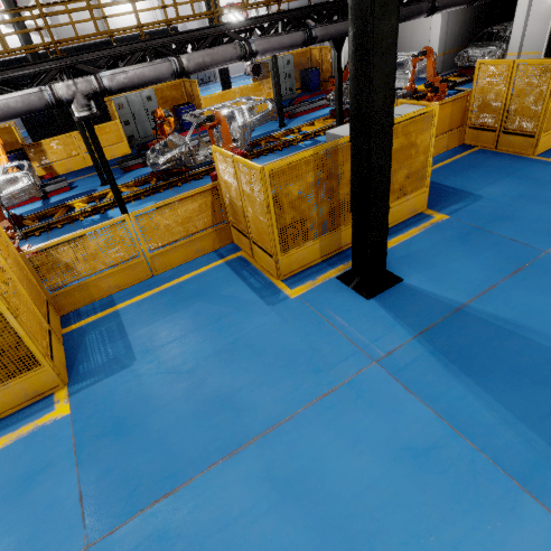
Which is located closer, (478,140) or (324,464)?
(324,464)

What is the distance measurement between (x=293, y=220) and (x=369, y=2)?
11.7 feet

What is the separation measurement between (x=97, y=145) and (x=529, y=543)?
34.5 feet

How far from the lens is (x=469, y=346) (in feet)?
16.9

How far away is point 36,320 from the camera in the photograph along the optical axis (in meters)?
5.42

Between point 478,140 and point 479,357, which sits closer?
point 479,357

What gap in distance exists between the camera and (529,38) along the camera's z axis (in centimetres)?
1536

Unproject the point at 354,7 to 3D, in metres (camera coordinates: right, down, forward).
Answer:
(0.91, -3.12, 4.17)

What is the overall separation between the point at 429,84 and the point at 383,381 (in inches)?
495

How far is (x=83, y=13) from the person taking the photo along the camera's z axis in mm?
25169

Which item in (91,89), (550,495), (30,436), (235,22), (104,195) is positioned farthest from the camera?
(104,195)

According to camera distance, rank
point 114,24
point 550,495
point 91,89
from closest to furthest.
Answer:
point 550,495 < point 91,89 < point 114,24

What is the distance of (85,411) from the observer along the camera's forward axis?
5041mm

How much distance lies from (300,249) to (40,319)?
4634mm

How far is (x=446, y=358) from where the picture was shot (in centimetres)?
504

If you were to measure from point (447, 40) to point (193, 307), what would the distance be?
66.5 feet

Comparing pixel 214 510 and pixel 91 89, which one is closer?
pixel 214 510

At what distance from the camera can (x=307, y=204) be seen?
21.2 ft

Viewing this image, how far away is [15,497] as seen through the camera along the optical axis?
13.7ft

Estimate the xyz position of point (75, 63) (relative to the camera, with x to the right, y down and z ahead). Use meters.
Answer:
(-4.65, -4.92, 7.95)

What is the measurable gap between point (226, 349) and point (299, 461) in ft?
6.78

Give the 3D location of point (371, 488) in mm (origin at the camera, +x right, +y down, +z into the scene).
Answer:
(985, 2226, 3853)

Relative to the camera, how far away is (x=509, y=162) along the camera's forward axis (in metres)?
9.70
